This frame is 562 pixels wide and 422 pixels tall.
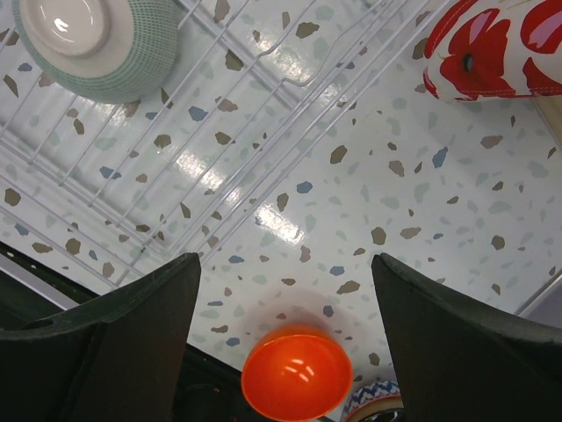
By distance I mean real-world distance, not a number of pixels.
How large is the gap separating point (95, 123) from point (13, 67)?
76mm

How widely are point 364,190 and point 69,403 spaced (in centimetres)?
31.5

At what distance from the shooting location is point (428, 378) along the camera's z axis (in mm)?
91

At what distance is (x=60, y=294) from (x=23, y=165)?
15.5cm

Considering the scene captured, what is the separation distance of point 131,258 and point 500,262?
1.325 ft

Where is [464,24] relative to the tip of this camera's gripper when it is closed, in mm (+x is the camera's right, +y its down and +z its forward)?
(110, -135, 59)

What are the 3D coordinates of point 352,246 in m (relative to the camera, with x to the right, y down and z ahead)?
(0.069, 0.032, 0.369)

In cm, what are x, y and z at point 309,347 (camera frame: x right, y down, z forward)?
(2.4, 14.4, 37.8)

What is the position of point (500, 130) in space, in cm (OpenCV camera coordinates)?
(21.1, -8.5, 33.9)

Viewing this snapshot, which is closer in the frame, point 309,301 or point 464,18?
point 464,18

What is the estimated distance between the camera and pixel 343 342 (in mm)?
408

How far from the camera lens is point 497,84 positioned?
0.611ft

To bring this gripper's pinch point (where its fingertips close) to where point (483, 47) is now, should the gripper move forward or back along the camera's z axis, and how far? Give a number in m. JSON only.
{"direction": "forward", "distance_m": 0.035}

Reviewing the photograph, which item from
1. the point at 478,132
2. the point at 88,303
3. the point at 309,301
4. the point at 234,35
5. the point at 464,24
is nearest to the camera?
the point at 88,303

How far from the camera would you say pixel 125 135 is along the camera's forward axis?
0.32 m

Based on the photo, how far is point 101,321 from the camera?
0.244 feet

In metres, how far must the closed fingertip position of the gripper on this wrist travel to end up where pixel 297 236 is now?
0.21

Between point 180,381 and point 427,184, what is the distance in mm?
346

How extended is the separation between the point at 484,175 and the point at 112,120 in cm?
36.7

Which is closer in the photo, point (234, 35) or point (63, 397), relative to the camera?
point (63, 397)

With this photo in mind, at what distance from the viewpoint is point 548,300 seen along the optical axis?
410 mm

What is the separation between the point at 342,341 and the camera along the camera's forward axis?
40.7cm

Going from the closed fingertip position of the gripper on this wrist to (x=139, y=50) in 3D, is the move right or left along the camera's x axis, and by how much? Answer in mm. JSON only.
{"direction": "left", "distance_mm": 104}

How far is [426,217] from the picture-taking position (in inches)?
14.33

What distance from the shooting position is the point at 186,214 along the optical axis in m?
0.35

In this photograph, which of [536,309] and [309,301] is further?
[536,309]

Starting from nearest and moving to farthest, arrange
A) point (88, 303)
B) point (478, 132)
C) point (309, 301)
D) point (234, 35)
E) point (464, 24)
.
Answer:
point (88, 303) < point (464, 24) < point (234, 35) < point (478, 132) < point (309, 301)
